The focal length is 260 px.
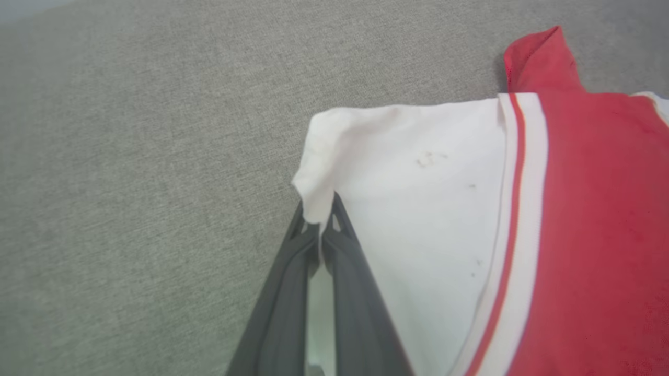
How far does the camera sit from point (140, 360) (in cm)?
11.2

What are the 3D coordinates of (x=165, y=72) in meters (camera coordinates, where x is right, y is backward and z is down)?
(-0.111, -0.167, -0.072)

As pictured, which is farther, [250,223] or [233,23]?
[233,23]

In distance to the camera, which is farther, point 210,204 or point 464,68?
point 464,68

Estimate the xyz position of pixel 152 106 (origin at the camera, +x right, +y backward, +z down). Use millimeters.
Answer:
(-112, -157, -46)

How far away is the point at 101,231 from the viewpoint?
0.130 metres

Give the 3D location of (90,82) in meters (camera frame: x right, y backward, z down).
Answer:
(-0.162, -0.164, -0.065)

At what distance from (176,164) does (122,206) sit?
0.035m

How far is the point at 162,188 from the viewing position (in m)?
0.138

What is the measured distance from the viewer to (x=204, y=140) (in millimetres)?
150

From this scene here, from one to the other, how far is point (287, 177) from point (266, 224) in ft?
0.091

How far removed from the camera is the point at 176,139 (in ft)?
0.490

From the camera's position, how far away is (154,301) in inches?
4.71

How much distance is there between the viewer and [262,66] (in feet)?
0.562

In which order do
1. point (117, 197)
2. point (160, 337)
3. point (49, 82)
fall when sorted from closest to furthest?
point (160, 337) → point (117, 197) → point (49, 82)

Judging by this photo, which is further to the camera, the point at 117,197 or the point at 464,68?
the point at 464,68

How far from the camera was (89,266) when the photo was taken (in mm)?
124

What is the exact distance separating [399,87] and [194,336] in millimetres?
181

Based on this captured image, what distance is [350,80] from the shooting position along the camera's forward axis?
0.557ft

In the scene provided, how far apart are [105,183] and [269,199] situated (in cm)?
9.3

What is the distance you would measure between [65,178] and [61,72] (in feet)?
0.287

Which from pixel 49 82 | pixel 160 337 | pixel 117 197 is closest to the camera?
pixel 160 337

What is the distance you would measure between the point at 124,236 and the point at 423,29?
0.777 ft
